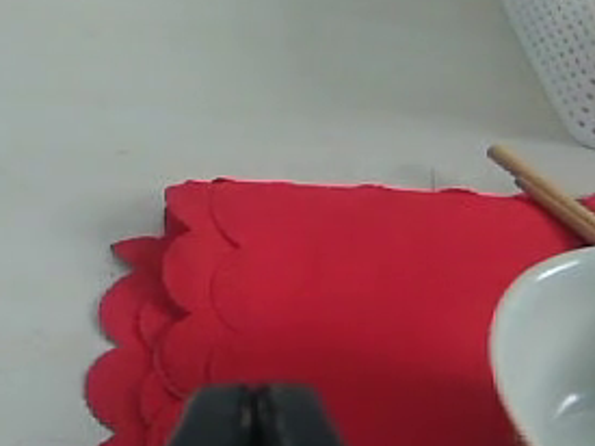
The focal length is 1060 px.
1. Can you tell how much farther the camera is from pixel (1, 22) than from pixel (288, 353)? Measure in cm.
Just about 16.8 centimetres.
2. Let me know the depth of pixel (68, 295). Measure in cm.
Somewhere near 38.2 centimetres.
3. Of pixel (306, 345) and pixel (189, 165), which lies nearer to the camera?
Pixel (306, 345) sits closer.
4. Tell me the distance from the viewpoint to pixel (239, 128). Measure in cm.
48.2 centimetres from the camera.
